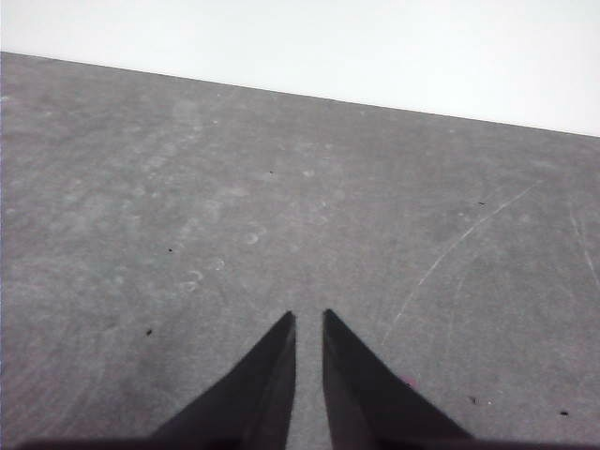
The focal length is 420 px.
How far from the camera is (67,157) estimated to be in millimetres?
432

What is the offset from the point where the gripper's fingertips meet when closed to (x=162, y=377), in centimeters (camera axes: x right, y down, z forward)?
(-8.1, 5.5, 11.1)

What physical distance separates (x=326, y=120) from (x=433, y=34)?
203mm

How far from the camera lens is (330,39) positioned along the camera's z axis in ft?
2.11

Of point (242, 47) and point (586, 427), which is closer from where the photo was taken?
point (586, 427)

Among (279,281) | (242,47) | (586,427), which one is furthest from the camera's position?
(242,47)

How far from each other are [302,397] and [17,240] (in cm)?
24.3

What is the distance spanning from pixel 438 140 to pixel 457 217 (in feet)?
0.69

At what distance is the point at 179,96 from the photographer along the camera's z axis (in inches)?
24.62

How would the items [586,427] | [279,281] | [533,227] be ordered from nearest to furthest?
[586,427] → [279,281] → [533,227]

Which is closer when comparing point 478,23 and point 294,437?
point 294,437

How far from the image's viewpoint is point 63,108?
0.54m

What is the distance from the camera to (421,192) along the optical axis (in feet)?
1.49

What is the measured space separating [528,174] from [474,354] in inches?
13.17

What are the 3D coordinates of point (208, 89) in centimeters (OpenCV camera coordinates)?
(-15.5, -21.1, 66.5)

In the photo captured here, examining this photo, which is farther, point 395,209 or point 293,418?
point 395,209

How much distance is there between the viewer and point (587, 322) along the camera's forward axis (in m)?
0.31

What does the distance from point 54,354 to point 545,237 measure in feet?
1.34

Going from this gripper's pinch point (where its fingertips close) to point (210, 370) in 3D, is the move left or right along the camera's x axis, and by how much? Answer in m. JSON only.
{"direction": "left", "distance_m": 0.056}

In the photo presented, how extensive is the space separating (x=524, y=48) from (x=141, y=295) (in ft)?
2.04

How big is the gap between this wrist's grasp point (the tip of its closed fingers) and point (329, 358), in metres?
0.02

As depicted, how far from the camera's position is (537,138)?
0.64 meters

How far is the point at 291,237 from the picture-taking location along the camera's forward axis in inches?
14.13

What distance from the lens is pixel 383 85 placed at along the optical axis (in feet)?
2.20

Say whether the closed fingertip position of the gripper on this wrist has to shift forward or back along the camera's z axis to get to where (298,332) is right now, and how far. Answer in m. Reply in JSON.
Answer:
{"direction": "forward", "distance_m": 0.149}

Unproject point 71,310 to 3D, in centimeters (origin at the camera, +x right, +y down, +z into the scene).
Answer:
(-14.7, 5.4, 26.6)

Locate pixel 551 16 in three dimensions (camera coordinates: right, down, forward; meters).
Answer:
(0.341, -0.290, 0.591)
